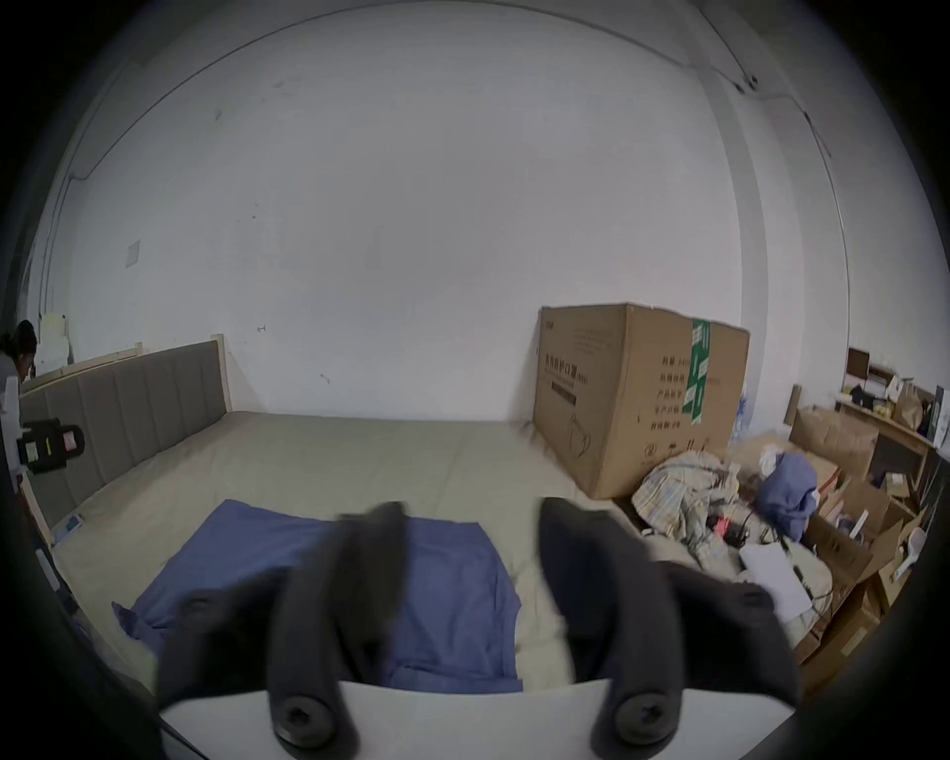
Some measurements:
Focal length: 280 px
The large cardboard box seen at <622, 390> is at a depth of 592 mm.
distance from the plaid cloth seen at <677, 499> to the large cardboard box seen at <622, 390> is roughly 295 mm
